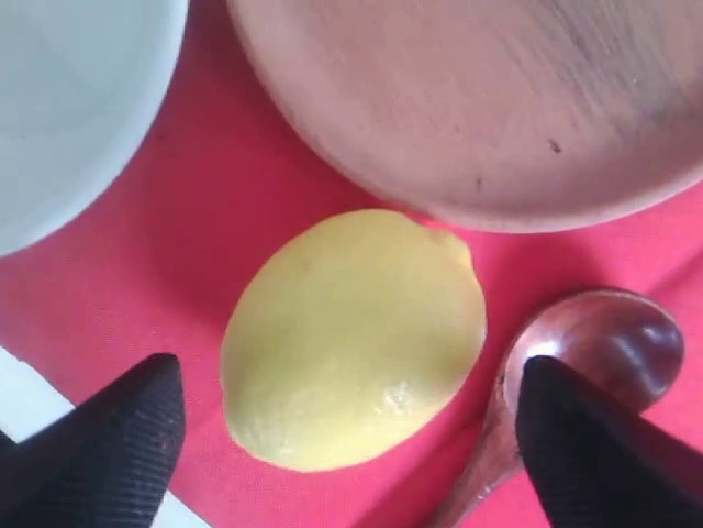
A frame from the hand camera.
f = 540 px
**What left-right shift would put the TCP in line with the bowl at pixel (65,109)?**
left: 8 centimeters

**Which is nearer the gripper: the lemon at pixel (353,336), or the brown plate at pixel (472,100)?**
the lemon

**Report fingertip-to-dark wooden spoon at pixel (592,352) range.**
about 7 centimeters

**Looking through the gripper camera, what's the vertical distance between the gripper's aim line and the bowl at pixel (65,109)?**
up: 6 centimeters

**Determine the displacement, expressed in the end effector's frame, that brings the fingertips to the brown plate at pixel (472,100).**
right: 3 centimeters, up: 6 centimeters, forward: 5 centimeters

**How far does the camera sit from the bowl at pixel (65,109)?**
about 15 centimeters

